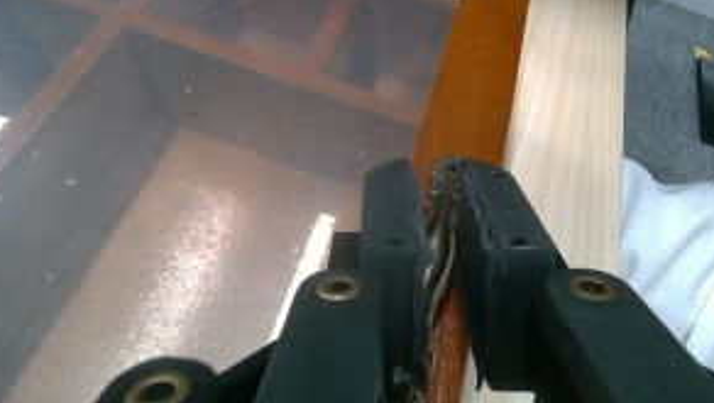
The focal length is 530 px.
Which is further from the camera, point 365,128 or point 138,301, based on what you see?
point 365,128

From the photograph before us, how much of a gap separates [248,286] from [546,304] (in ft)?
0.320

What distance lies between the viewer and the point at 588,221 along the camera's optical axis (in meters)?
0.231

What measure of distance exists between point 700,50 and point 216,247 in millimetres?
1628

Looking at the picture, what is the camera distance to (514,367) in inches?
3.22

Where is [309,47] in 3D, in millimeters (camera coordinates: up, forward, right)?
(58, 197, -18)

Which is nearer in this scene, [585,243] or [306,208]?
[306,208]

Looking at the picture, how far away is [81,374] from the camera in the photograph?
0.416ft

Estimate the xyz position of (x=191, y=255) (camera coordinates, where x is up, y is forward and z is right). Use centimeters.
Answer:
(-1.5, 15.7, -4.7)

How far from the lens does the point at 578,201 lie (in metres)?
0.235

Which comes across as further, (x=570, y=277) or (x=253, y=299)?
(x=253, y=299)

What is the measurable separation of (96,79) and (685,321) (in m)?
0.290

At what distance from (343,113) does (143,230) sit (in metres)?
0.074

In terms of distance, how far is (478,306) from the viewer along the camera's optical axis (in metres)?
0.084

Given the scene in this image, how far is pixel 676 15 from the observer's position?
4.729 ft

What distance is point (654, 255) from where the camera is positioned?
0.266 meters

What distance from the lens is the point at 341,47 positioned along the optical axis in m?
0.197
